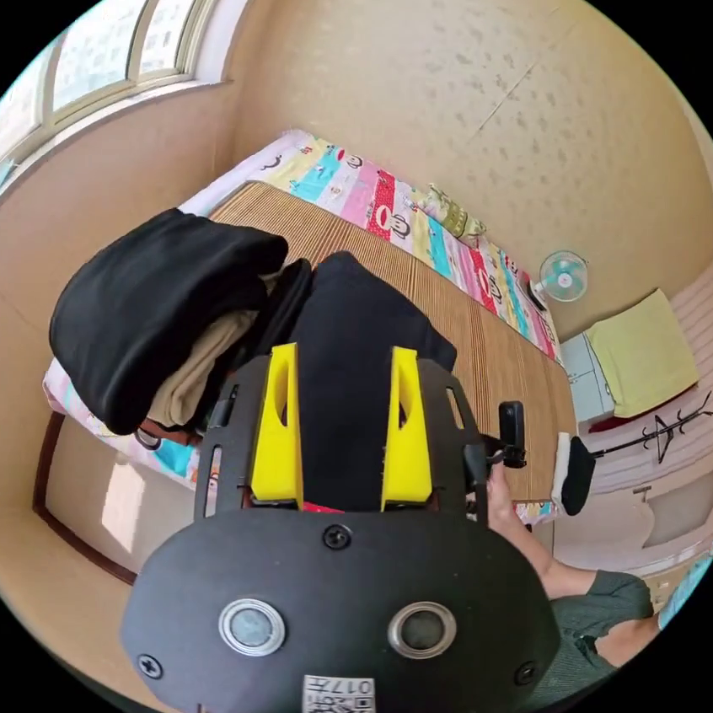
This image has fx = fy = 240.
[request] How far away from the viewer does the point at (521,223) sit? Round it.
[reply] 138 centimeters from the camera.
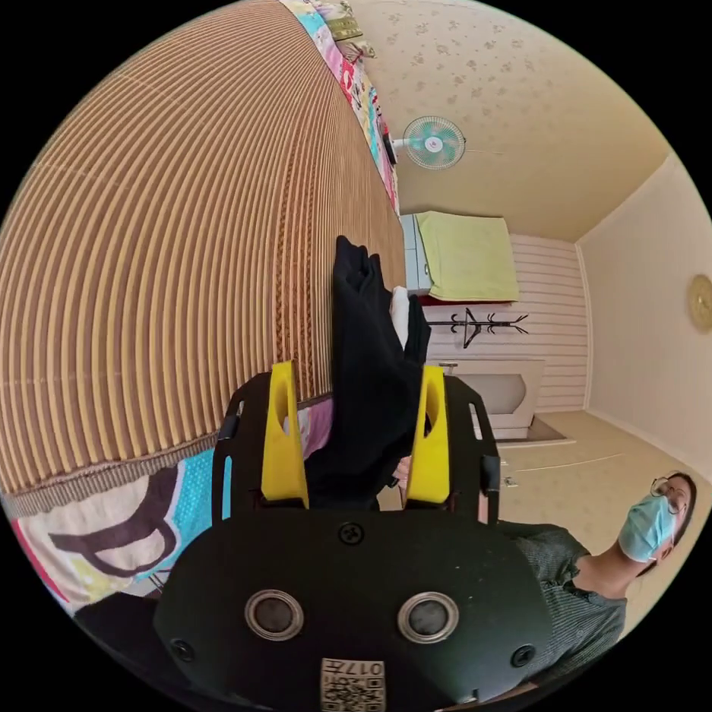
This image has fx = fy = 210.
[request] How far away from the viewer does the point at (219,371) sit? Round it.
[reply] 16 centimeters from the camera.
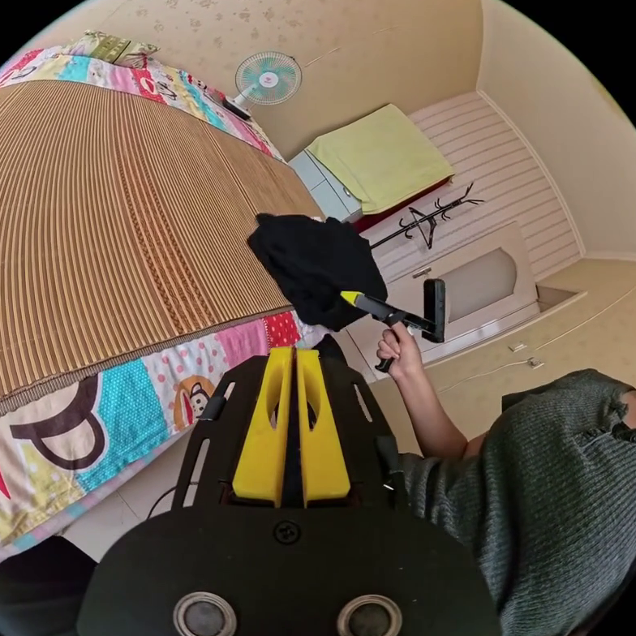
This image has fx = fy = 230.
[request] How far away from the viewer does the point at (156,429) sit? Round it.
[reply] 22 centimeters from the camera.
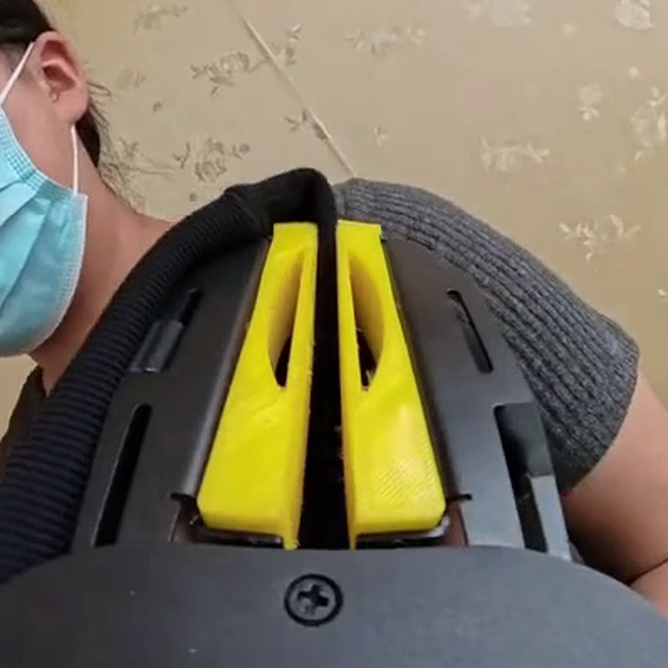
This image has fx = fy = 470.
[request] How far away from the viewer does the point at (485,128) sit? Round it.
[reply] 73 centimeters from the camera.
